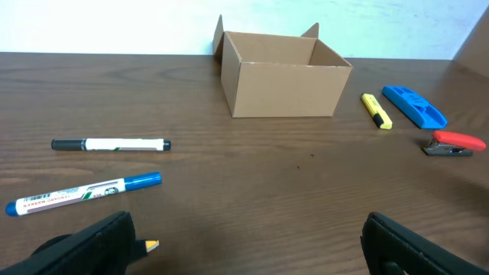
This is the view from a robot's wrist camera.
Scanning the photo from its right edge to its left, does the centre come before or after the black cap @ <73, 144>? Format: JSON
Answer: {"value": "before"}
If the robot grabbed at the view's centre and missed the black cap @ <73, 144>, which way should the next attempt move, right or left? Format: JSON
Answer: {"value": "left"}
